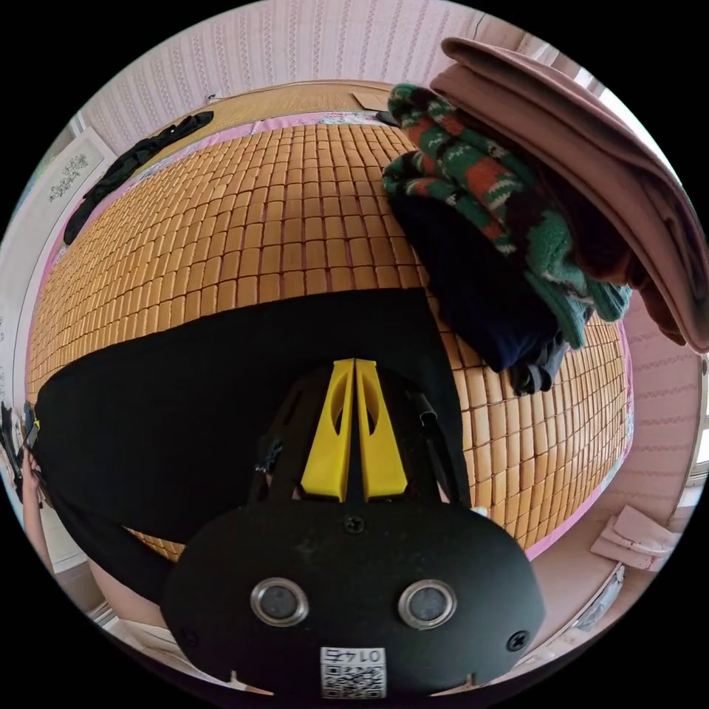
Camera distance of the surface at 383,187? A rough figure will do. About 24 centimetres.
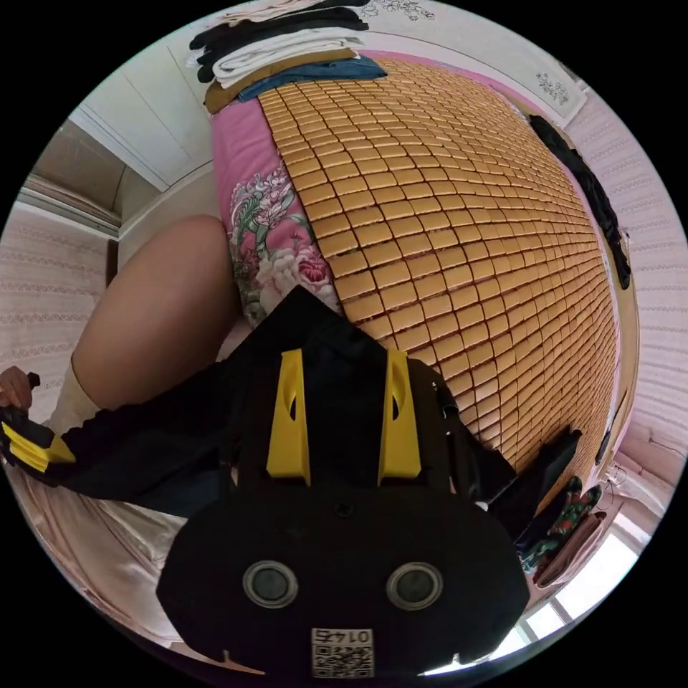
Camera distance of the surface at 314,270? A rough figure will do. About 21 centimetres.
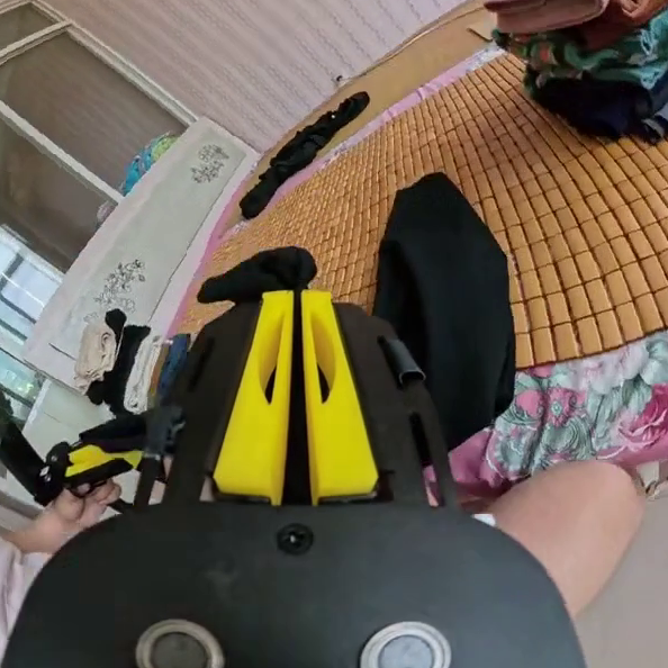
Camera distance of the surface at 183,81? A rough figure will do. About 167 centimetres.
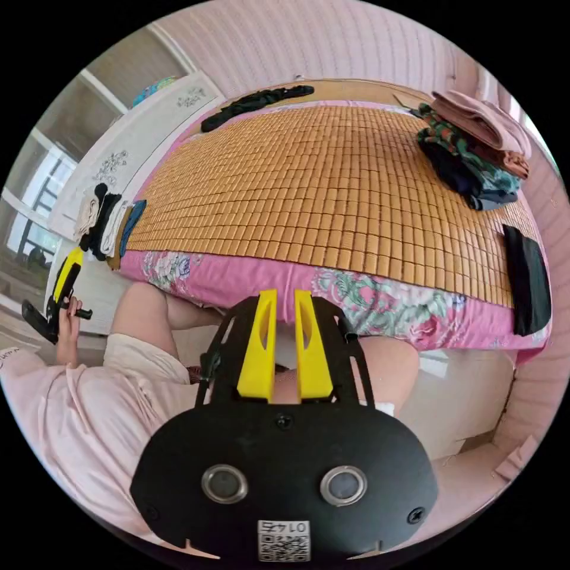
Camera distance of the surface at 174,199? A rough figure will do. About 56 centimetres.
